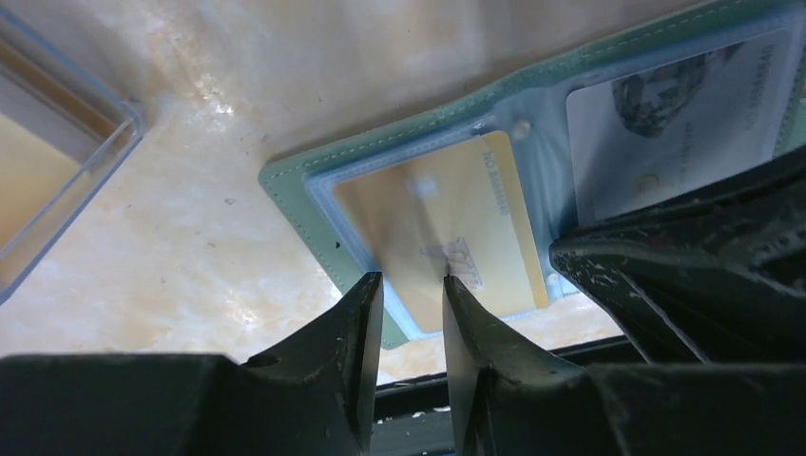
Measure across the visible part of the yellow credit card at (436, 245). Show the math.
True size ≈ 5.4 cm
Edge pixels: (380, 265), (526, 216)
Size in pixels = √((526 - 380)² + (265 - 216)²) = 154 px
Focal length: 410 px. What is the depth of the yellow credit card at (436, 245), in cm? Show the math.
Distance = focal length · true size / size in pixels = 410 · 5.4 / 154 = 14.4 cm
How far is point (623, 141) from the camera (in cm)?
12.1
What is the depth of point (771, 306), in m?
0.083
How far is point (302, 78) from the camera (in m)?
0.112
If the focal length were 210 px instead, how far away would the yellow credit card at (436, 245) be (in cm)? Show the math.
Distance = focal length · true size / size in pixels = 210 · 5.4 / 154 = 7.4 cm
